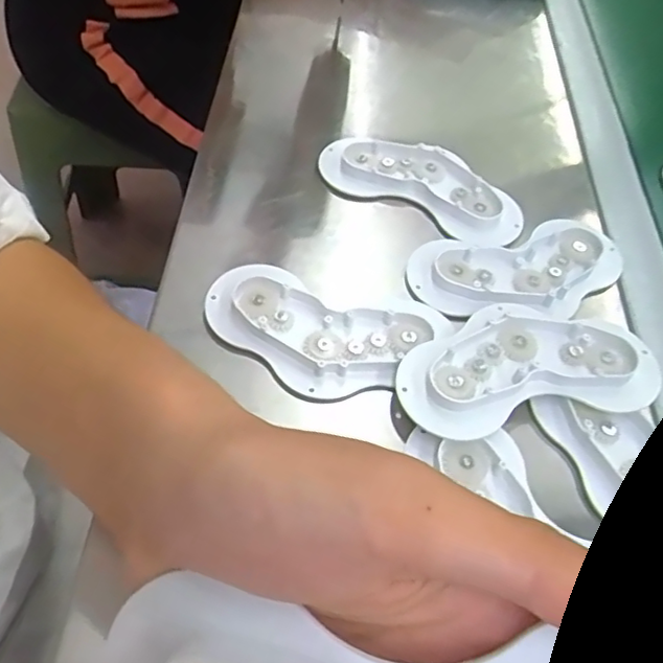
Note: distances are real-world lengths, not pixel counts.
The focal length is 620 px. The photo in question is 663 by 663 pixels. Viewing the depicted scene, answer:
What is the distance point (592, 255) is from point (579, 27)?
1.027 ft

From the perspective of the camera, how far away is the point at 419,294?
1.287 feet

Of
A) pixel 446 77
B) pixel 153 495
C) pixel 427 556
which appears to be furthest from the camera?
pixel 446 77

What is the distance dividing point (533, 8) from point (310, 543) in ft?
2.115

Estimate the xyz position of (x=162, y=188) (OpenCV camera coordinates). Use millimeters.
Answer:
(-358, -303, 1318)

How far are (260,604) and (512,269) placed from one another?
0.313m

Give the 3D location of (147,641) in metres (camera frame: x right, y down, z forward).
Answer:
(-0.046, 0.079, 0.158)

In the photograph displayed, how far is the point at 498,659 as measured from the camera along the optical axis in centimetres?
13.7

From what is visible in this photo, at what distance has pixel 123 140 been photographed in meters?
0.816

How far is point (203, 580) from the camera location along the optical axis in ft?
0.497

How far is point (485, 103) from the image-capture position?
28.29 inches

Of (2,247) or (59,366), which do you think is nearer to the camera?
(59,366)

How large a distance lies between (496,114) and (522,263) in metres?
0.386

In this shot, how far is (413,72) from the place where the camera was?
2.375ft

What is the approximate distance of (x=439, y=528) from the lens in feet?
0.410

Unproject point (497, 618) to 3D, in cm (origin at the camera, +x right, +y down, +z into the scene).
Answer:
(3.8, 6.6, 14.3)

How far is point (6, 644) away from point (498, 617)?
323 mm

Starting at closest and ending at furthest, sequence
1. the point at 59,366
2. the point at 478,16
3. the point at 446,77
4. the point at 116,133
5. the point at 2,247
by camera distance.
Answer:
the point at 59,366 < the point at 2,247 < the point at 478,16 < the point at 446,77 < the point at 116,133

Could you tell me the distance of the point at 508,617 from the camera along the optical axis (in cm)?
14.2

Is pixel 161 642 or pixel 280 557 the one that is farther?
pixel 161 642

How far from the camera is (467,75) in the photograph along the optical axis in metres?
0.698

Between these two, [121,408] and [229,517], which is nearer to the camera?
[229,517]

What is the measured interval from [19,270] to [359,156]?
263 millimetres
